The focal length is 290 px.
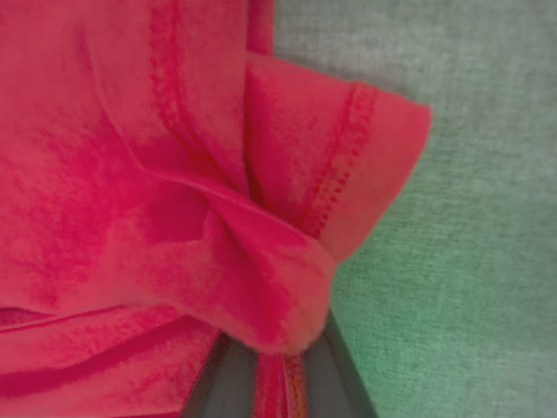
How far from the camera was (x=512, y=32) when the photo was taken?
0.219ft

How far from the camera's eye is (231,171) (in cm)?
7.3

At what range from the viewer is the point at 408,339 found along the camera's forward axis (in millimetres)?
90

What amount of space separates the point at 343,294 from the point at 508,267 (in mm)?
47

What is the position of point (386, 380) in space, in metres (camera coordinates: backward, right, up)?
(-0.095, 0.036, -0.056)

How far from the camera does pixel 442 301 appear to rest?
85 mm

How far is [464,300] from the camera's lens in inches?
3.32

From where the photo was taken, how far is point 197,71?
66 millimetres

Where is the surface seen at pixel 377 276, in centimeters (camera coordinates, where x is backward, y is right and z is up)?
(-8.5, 2.9, -2.0)

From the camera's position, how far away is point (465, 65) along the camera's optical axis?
6.9 centimetres

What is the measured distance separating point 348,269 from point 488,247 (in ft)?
0.127

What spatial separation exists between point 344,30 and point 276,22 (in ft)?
0.052

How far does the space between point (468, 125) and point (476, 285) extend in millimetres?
45

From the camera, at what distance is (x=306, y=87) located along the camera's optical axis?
66 millimetres

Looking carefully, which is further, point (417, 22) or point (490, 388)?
point (490, 388)

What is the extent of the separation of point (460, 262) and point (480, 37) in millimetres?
58

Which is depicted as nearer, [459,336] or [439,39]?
[439,39]

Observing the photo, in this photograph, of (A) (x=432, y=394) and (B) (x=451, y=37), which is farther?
(A) (x=432, y=394)

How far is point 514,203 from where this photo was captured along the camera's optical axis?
0.251 ft

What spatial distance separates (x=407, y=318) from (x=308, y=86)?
0.238 feet

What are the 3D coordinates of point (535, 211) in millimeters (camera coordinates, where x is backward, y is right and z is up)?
(-77, 69, -1)
